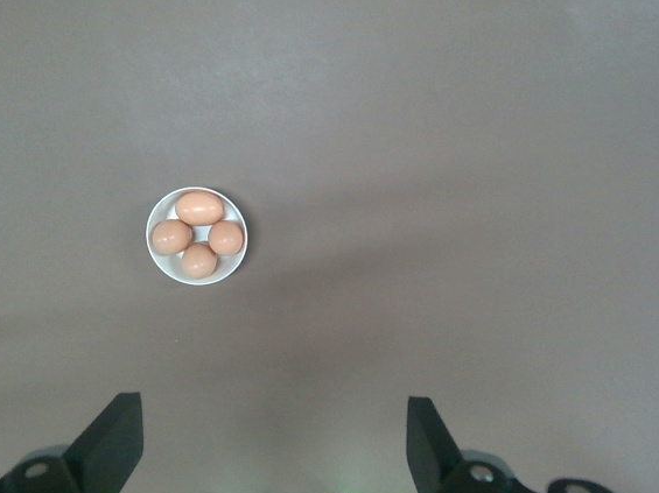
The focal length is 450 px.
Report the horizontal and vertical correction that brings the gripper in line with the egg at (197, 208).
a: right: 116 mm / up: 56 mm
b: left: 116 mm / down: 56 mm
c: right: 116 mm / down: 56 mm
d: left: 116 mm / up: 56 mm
d
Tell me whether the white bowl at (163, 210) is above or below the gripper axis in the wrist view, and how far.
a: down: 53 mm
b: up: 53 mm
b
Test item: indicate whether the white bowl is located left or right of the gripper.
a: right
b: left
b
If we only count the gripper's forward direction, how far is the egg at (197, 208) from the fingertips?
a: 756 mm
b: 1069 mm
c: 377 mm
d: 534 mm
c
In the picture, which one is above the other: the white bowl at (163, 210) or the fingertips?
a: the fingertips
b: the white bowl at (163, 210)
b
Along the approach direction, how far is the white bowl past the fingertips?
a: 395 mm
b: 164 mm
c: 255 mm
a
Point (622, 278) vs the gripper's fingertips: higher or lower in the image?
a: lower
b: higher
b
